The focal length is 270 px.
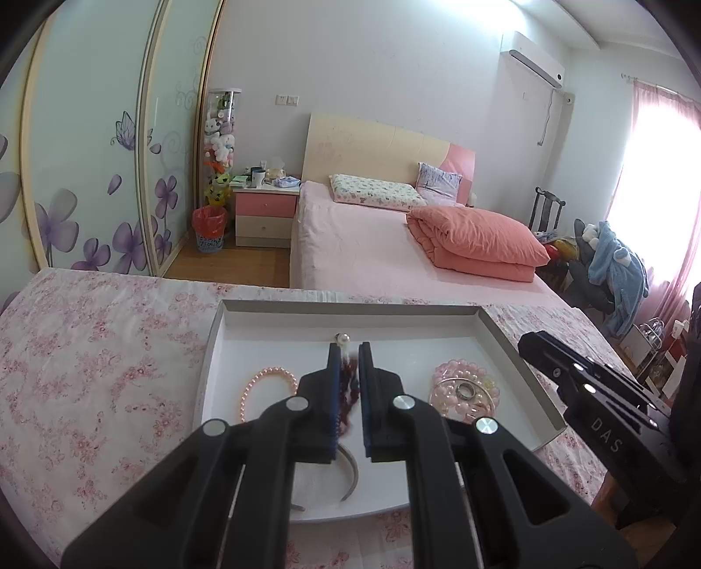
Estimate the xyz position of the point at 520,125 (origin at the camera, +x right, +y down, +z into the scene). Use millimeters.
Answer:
(1739, -1628, 1968)

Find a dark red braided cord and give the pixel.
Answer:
(351,385)

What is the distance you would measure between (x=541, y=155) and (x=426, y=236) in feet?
7.442

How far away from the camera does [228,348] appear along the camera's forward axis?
0.245 m

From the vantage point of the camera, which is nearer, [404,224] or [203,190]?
[404,224]

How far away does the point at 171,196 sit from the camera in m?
1.450

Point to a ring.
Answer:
(465,390)

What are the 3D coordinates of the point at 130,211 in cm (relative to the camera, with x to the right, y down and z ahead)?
(-111.9, -38.0, 99.6)

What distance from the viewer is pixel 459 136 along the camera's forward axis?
2001 millimetres

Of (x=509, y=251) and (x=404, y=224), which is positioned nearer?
(x=509, y=251)

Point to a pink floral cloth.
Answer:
(88, 372)

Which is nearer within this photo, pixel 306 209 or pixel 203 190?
pixel 306 209

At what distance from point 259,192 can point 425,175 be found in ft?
4.227

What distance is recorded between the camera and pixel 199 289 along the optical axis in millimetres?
312

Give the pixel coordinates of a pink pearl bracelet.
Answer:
(263,385)

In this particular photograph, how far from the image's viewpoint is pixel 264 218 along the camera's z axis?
71.30 inches

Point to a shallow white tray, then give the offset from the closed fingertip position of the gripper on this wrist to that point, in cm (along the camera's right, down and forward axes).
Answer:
(210,350), offset (-12.2, 2.3, 8.0)

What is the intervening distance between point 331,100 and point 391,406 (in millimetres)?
2198

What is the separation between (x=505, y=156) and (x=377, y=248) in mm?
2051

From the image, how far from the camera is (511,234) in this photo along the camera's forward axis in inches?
46.06

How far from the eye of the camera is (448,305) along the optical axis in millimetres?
326

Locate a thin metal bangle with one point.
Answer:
(351, 477)

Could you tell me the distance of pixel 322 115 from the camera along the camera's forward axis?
1730 millimetres
